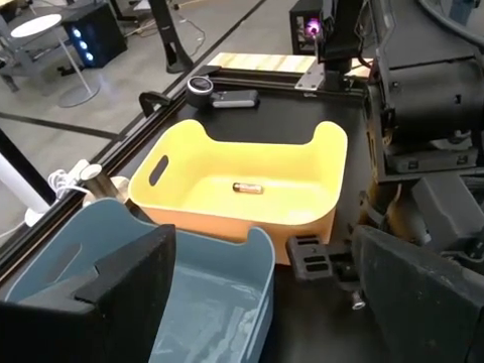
**How would the gripper need to translate, in its own coordinates, for its tips to touch the blue bin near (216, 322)?
(a) 3.3cm left, 25.2cm down, 23.5cm forward
(b) 3.3cm right, 25.2cm up, 23.5cm forward
(c) 3.3cm right, 25.2cm down, 23.5cm forward
(d) 3.3cm left, 25.2cm up, 23.5cm forward**
a

